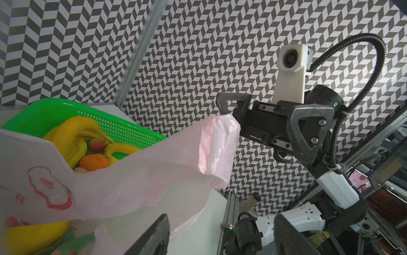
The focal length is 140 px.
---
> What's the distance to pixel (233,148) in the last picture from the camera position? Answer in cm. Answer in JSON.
{"value_cm": 12.9}
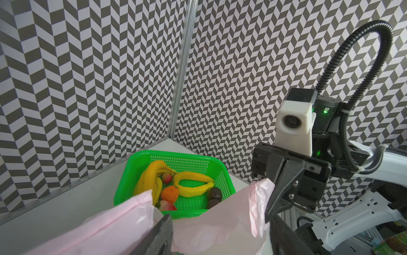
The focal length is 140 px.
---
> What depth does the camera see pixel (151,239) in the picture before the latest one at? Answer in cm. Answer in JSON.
{"value_cm": 6.7}
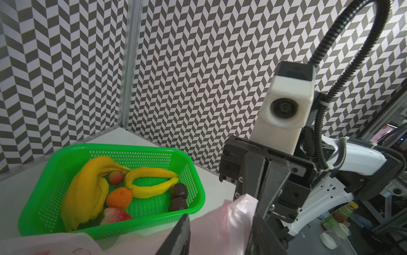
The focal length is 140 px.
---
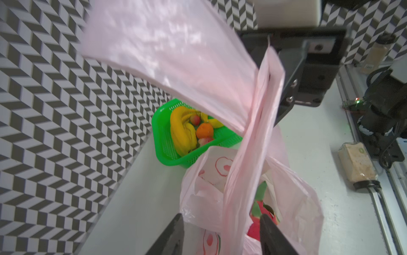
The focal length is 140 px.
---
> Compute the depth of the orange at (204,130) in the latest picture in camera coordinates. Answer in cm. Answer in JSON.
{"value_cm": 47.4}
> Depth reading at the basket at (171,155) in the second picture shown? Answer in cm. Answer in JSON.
{"value_cm": 58.0}
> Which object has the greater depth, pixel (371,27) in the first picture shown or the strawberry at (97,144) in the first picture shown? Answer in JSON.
{"value": "pixel (371,27) in the first picture shown"}
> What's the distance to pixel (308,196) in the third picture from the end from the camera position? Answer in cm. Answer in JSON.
{"value_cm": 19.6}
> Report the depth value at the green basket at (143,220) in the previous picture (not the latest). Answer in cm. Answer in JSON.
{"value_cm": 33.1}
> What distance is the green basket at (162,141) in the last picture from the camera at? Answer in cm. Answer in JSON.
{"value_cm": 44.2}
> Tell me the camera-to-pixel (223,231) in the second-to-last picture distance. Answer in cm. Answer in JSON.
{"value_cm": 8.6}
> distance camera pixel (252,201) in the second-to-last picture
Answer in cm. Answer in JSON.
{"value_cm": 9.9}
